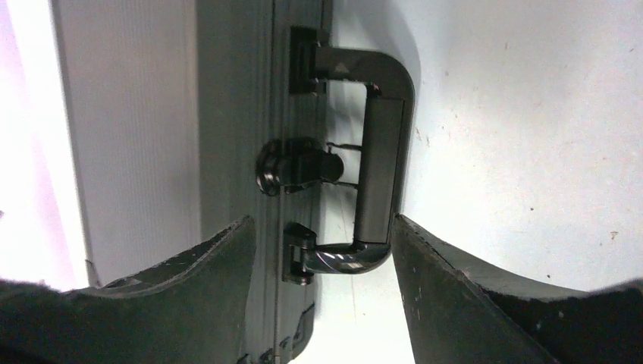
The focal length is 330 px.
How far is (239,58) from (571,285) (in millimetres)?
203

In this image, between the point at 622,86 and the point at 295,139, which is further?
the point at 295,139

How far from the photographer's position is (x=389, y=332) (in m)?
0.237

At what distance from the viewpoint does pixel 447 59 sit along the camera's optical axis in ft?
0.594

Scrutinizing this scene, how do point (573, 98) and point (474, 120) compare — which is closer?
point (573, 98)

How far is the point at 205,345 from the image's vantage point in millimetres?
86

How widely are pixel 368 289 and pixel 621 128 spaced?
0.569 feet

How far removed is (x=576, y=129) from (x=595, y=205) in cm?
3.7

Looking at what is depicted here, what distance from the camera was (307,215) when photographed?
228 mm

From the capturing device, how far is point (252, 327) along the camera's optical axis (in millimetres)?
206

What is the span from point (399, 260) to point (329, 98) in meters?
0.137

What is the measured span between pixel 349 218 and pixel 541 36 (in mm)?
154

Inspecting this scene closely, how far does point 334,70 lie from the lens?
7.23 inches

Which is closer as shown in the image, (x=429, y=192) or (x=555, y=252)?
(x=555, y=252)

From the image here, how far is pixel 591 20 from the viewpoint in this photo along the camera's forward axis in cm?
14.4

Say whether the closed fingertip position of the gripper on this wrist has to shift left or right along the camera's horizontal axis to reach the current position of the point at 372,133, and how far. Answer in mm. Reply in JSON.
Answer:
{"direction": "right", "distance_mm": 29}

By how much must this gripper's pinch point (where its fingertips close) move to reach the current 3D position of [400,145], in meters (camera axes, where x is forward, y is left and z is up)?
(0.041, -0.045, 0.039)

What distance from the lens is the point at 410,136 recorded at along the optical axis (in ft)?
0.661

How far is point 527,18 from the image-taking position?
15.7 centimetres

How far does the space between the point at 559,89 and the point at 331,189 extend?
0.149m

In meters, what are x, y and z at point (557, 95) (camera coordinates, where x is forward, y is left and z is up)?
(0.155, -0.112, 0.042)

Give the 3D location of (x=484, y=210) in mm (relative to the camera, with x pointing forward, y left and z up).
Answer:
(184, -91, -15)

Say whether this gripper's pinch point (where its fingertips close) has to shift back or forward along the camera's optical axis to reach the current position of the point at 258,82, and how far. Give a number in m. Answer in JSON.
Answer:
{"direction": "forward", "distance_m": 0.020}

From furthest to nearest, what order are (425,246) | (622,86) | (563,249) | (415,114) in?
(415,114)
(563,249)
(622,86)
(425,246)

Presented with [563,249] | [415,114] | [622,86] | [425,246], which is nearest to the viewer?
[425,246]

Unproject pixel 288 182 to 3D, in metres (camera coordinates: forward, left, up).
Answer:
(0.183, 0.020, 0.001)

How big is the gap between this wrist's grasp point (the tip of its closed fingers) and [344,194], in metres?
0.090
